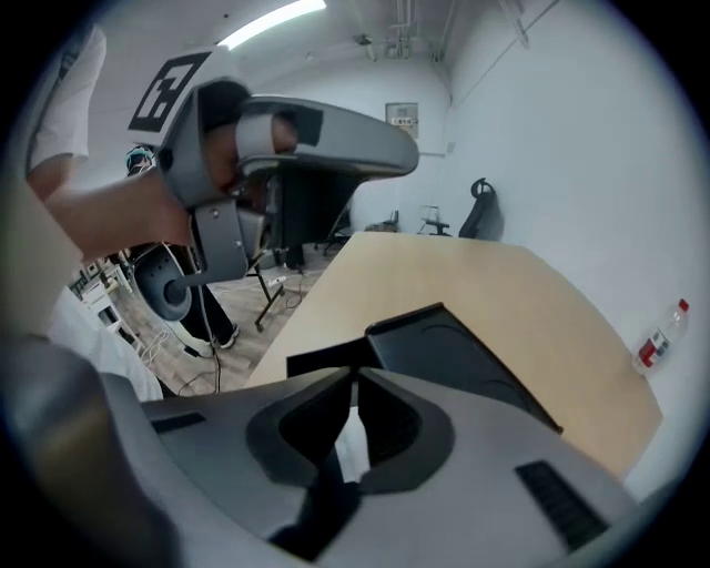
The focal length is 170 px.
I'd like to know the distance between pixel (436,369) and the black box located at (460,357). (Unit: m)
0.044
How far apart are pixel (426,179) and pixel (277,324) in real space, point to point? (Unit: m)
2.779
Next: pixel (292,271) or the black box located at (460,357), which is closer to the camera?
black box located at (460,357)
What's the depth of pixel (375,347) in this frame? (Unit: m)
0.225
